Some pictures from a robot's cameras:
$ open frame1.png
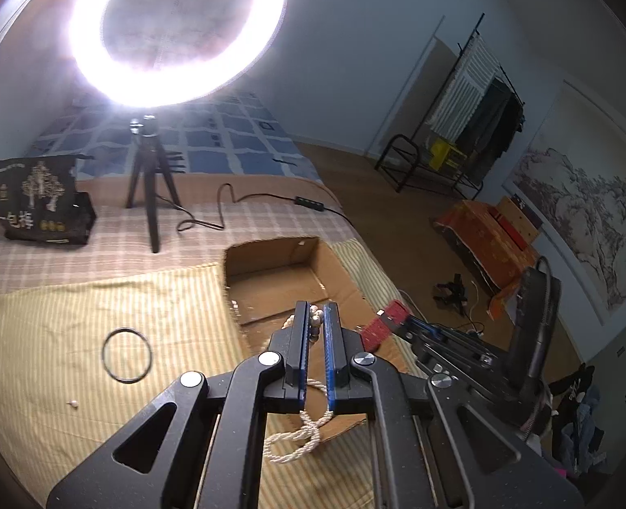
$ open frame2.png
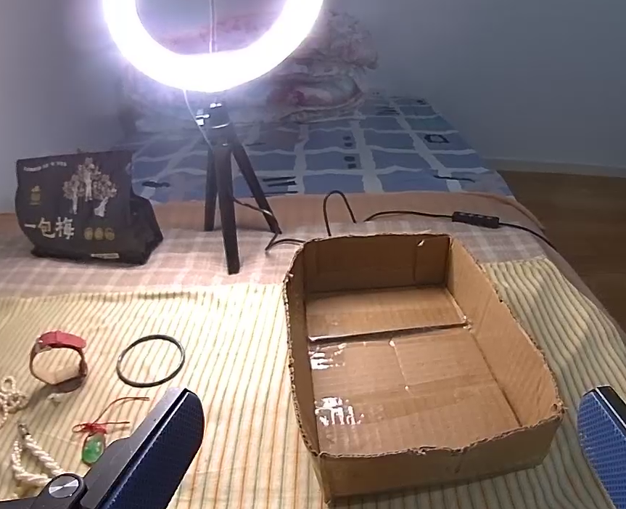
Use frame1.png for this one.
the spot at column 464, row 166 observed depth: 205 centimeters
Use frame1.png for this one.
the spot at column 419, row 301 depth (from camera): 103 centimeters
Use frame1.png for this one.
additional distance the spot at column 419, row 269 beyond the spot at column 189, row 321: 92 centimeters
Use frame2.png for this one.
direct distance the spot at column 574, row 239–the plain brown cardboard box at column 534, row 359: 117 centimeters
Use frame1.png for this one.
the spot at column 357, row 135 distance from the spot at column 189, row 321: 202 centimeters
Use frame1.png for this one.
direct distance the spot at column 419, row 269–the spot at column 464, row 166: 159 centimeters
